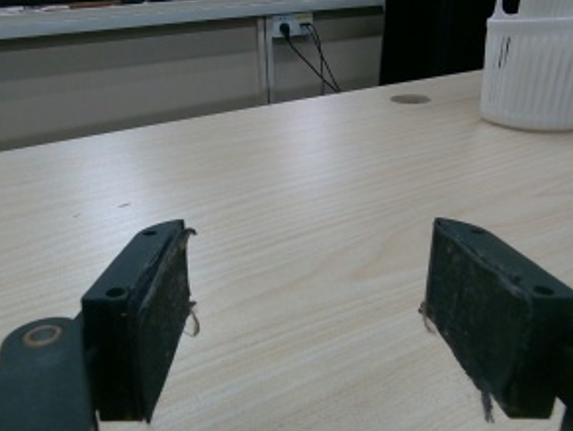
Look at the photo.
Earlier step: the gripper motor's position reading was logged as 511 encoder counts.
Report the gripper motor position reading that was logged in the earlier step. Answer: The logged gripper motor position was 511 encoder counts.
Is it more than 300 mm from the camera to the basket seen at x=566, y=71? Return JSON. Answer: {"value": true}
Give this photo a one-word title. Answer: Tabletop
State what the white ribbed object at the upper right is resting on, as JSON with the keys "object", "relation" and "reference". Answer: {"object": "white ribbed plastic container", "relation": "on", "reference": "light wood-grain table"}
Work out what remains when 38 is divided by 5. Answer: The remainder is 3.
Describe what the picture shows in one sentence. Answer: Two dark gripper fingers are held open over a light wood-grain table, with a white ribbed plastic container at the upper right and a power outlet with black cables in the background.
